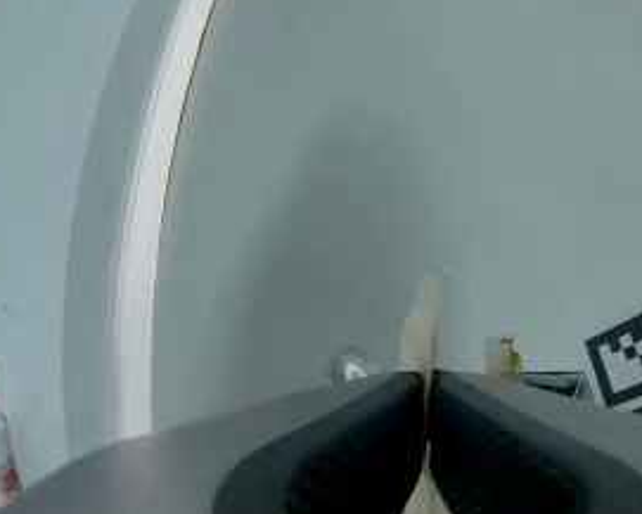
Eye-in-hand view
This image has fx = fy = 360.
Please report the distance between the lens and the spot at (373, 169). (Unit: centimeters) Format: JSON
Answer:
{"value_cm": 53.6}
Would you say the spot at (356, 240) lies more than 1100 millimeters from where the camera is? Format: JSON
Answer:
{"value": false}
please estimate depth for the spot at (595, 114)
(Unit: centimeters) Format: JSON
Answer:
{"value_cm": 55.7}
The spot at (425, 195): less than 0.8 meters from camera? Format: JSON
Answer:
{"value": true}
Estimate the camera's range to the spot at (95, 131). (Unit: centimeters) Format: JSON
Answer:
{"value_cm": 37.9}
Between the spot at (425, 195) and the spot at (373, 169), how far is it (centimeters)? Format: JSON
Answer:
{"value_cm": 9.3}
